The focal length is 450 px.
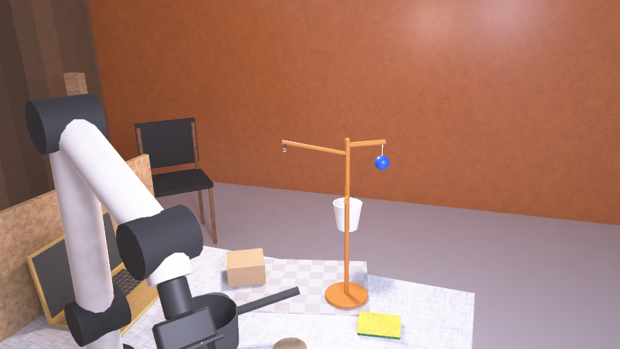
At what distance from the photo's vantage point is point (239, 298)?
1.379 m

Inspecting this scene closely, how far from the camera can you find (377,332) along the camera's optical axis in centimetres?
119.5

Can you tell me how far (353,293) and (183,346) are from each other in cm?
71.7

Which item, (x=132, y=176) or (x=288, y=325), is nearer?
(x=132, y=176)

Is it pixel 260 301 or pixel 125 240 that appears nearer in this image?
pixel 125 240

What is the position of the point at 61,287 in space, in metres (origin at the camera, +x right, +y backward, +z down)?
(-0.715, -1.305, 0.323)

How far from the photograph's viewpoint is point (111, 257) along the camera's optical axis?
1.509 m

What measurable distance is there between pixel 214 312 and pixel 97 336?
32.2 centimetres

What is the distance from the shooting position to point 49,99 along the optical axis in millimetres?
838

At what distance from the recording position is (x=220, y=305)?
1242 mm

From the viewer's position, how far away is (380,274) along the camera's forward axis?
283.7cm

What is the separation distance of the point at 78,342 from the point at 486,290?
2.274 meters

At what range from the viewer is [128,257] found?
76.5cm

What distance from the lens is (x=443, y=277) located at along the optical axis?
279.4 cm

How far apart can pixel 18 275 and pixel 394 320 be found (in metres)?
1.030

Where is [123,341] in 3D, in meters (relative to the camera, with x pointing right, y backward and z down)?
(-0.496, -1.206, 0.442)

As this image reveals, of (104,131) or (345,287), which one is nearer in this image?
(104,131)
